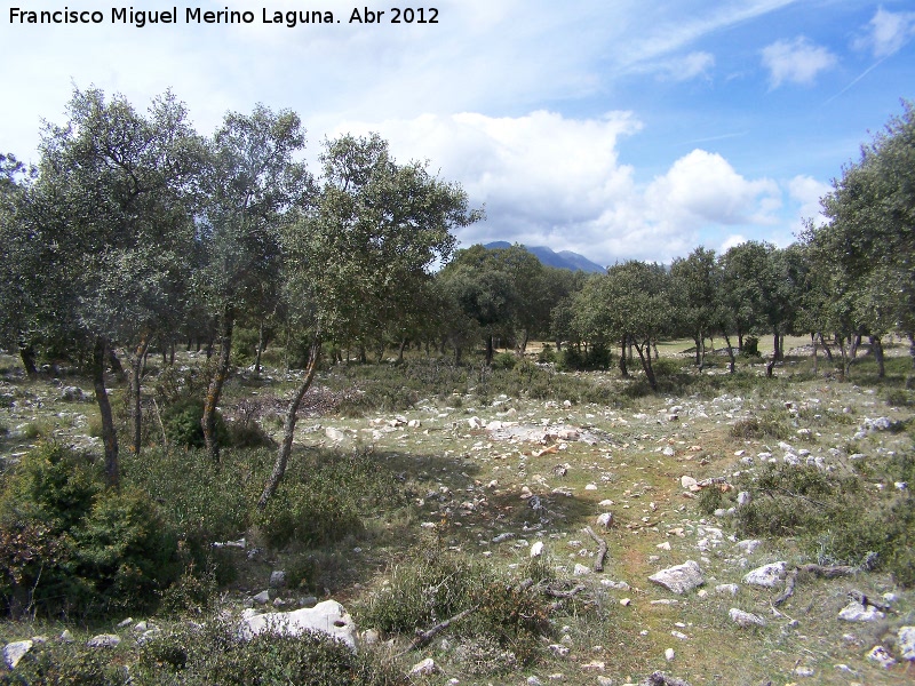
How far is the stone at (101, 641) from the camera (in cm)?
573.0
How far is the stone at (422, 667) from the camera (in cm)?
570.3
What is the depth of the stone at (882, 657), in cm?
575.8
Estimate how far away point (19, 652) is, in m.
4.953
